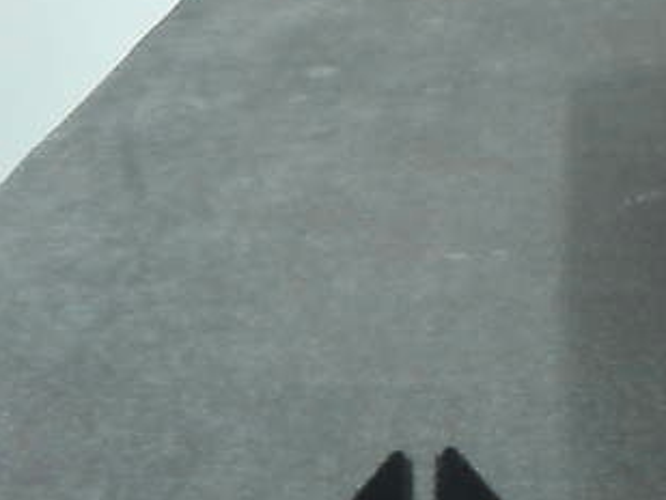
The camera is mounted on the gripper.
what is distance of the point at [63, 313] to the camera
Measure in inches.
15.0in

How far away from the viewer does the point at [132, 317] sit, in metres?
0.372m

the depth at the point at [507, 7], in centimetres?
59.8cm

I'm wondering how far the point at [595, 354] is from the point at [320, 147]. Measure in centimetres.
19.9cm

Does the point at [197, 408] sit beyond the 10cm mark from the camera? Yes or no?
yes

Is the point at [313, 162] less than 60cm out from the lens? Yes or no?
yes

